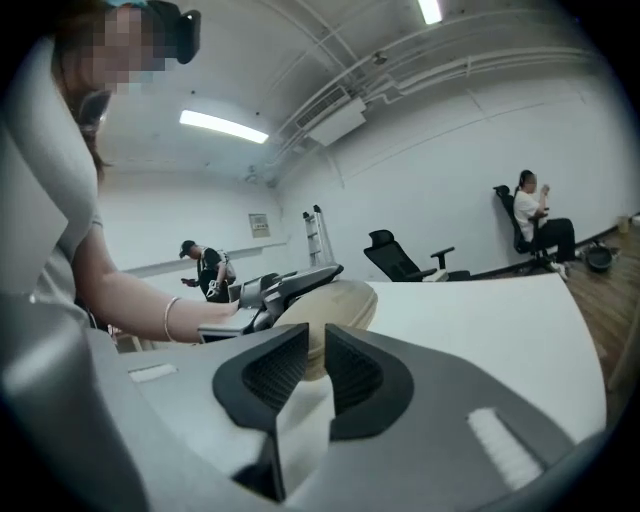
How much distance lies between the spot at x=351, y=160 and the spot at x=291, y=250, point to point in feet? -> About 7.5 feet.
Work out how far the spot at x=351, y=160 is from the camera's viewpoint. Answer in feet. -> Its depth is about 7.7 feet.
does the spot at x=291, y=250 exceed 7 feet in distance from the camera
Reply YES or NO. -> YES
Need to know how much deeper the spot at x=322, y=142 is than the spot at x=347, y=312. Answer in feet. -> The spot at x=322, y=142 is farther by 7.0 feet.
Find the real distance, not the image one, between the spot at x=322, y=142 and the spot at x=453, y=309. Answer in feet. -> I get 9.3 feet.
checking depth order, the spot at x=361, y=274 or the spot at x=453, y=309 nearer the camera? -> I'd say the spot at x=453, y=309.
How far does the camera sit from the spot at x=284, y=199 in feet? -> 11.3 feet.
